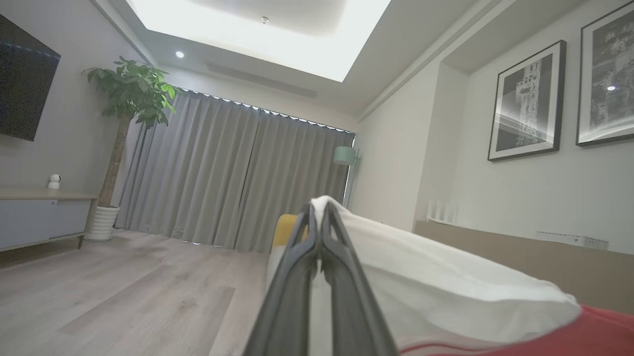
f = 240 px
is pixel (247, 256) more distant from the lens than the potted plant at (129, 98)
yes

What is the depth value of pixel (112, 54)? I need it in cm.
It's 244.4 cm away.

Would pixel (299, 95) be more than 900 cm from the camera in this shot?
no

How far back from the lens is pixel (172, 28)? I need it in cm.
It's 259.5 cm away.

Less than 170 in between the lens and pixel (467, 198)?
yes

